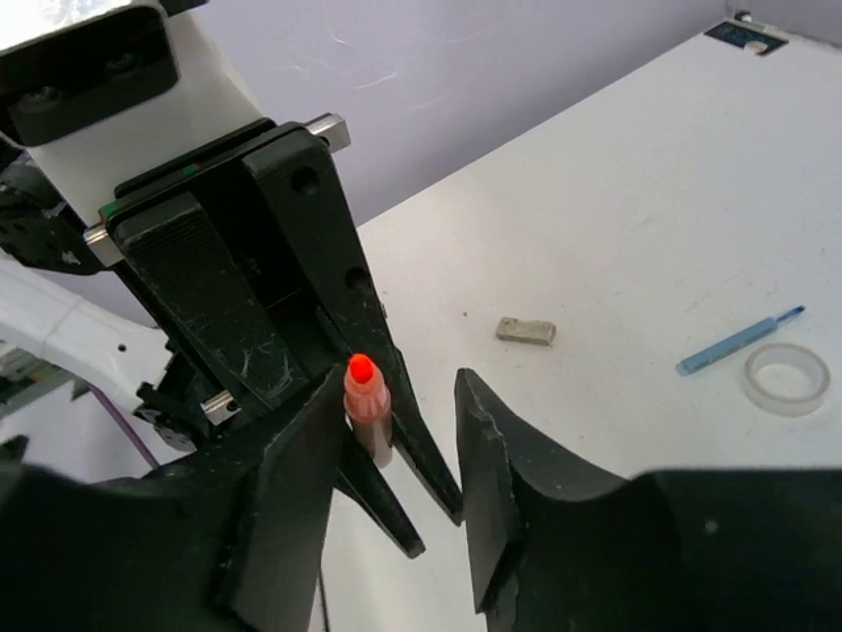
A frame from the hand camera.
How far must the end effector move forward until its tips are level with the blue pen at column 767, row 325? around 17.0 cm
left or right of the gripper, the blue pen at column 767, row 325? right
